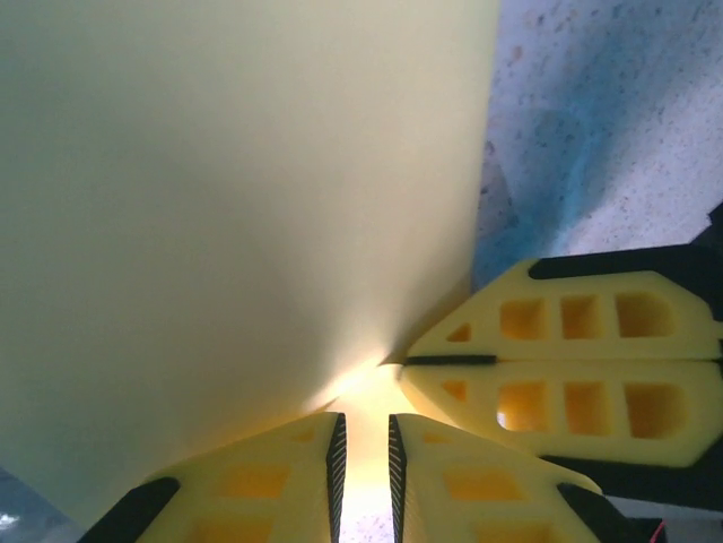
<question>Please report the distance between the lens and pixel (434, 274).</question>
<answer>4.2 in.</answer>
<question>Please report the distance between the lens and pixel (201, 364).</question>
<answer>2.8 in.</answer>
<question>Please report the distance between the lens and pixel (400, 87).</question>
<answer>2.9 in.</answer>
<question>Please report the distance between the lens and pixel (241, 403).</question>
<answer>3.2 in.</answer>
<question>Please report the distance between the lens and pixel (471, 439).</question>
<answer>2.9 in.</answer>
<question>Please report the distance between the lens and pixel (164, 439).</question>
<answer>2.8 in.</answer>
